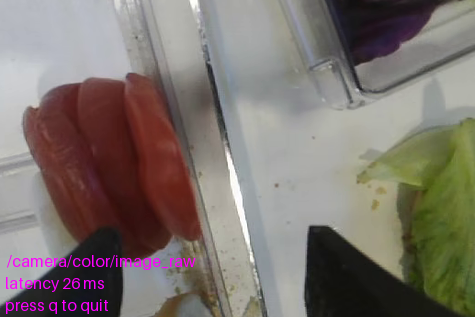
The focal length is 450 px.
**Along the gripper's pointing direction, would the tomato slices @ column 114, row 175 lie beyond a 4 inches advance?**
No

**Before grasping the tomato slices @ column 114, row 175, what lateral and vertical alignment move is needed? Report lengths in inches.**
Left 1.4 inches / up 0.1 inches

